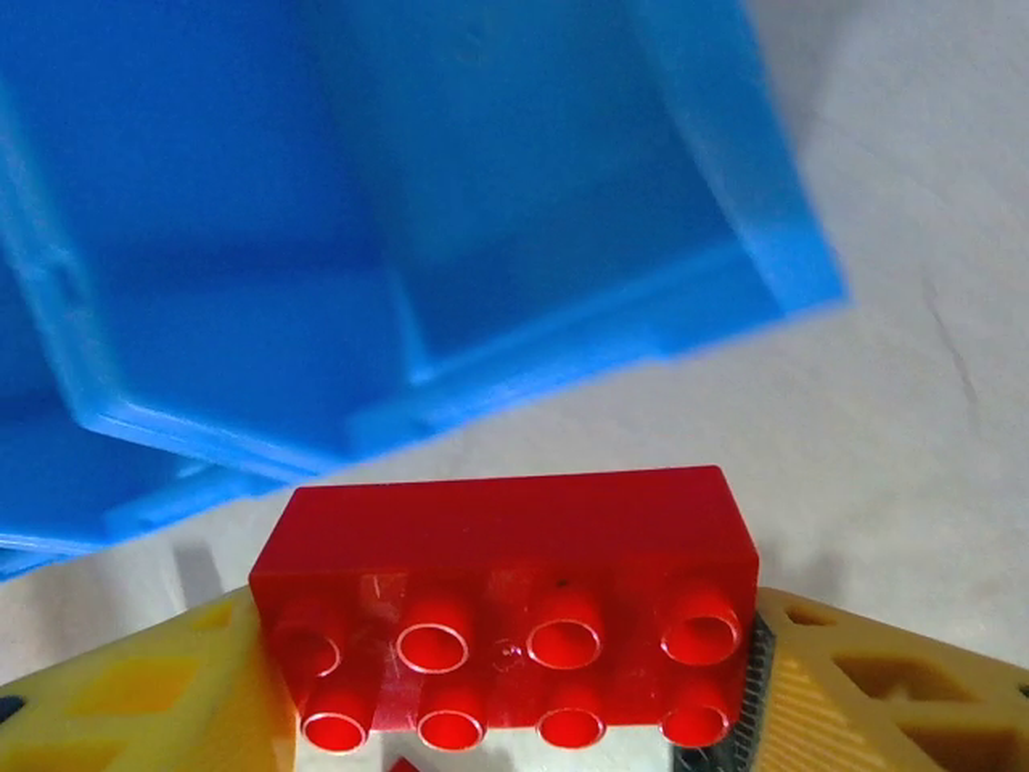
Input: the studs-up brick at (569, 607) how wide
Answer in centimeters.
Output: Somewhere near 3.2 centimeters.
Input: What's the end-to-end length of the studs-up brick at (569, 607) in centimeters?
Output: I'd put the studs-up brick at (569, 607) at 6.0 centimeters.
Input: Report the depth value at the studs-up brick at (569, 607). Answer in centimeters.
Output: 7.3 centimeters from the camera.
